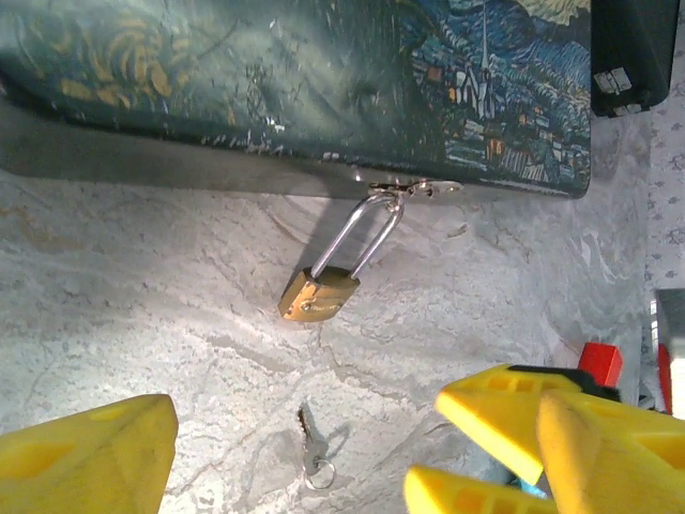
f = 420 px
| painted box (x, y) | column 268, row 75 |
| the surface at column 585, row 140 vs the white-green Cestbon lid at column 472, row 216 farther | not in the image |
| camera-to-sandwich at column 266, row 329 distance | not in this picture |
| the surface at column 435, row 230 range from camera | 28 cm |
